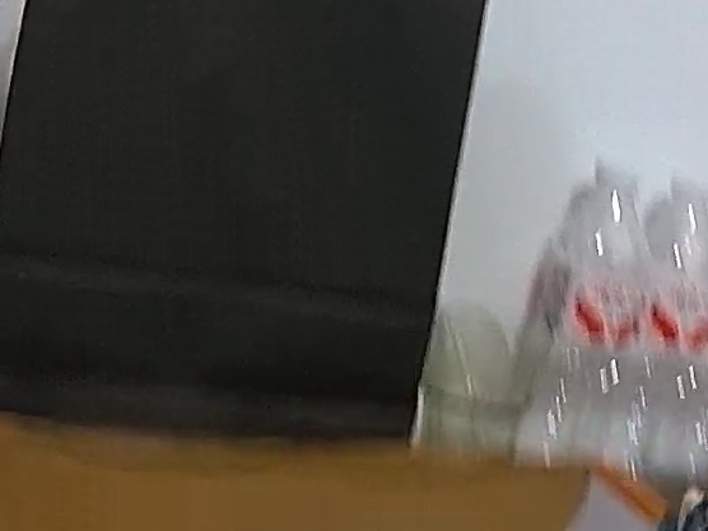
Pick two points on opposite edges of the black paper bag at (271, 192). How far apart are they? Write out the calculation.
Real size ≈ 24.7 cm
Endpoints: (0, 151), (448, 219)
Size in the image = √((448 − 0)² + (219 − 151)²) = 453 px
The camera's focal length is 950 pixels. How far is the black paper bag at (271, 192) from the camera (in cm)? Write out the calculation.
Distance from the camera = focal length × real size / size in the image = 950 × 24.7 / 453 = 51.8 cm
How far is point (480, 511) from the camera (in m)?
0.50
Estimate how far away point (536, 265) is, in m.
0.67
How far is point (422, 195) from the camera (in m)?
0.52
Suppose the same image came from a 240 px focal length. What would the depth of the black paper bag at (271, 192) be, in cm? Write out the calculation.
Distance from the camera = focal length × real size / size in the image = 240 × 24.7 / 453 = 13.1 cm
